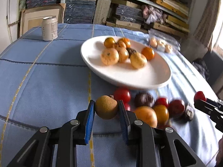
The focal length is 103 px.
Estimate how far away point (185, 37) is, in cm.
123.6
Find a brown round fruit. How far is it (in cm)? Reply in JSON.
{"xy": [106, 109], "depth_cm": 10.9}
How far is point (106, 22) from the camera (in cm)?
121.4
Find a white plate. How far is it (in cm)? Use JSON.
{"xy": [139, 78], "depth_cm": 24.4}
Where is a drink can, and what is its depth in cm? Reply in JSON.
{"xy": [49, 28], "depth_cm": 29.9}
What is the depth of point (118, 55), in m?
0.26
